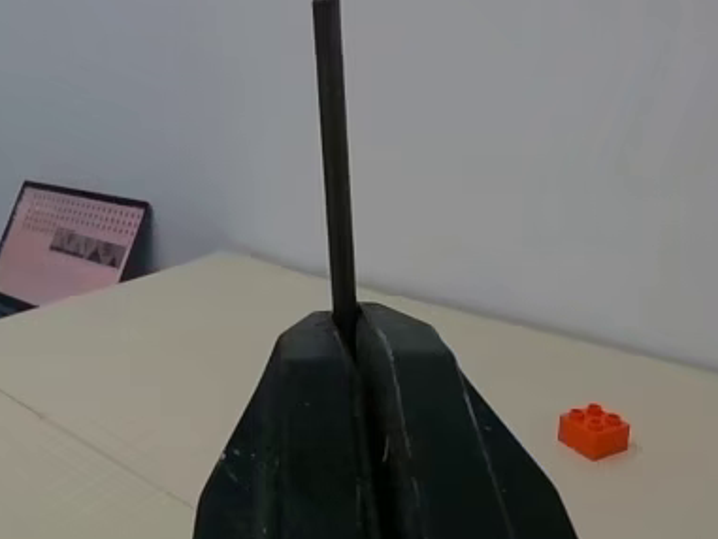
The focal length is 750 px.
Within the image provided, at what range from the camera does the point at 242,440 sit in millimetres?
72

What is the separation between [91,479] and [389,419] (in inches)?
17.42

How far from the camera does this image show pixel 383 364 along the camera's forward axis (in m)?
0.08

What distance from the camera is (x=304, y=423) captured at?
69 millimetres

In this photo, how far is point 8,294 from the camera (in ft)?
3.80

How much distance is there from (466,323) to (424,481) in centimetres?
66.9

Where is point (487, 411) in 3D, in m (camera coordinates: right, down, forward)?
(0.012, 0.014, 0.075)

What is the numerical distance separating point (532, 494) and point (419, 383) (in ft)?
0.05

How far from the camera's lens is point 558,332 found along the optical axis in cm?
70.9

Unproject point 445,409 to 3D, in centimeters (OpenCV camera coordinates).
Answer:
(0.8, 1.4, 7.3)

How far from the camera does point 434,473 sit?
6.6 cm

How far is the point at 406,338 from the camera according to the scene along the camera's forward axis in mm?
83

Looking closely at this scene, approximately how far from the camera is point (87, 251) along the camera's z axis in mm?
1084

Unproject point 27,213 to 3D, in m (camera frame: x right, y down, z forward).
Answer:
(-0.556, -0.093, 1.192)

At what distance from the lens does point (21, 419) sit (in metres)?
0.54
